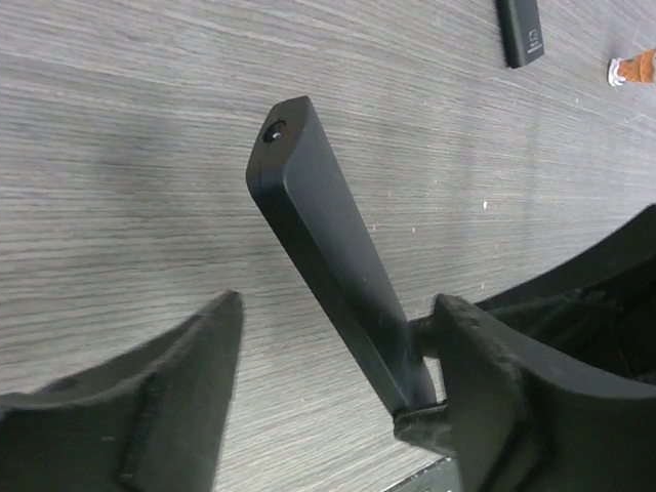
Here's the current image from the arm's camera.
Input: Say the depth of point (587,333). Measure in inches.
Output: 7.1 in
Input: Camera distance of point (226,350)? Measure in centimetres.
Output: 12.7 cm
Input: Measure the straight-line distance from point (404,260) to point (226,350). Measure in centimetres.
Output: 16.7 cm
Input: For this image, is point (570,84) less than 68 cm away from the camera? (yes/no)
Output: yes
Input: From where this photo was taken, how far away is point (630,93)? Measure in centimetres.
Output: 48.0 cm
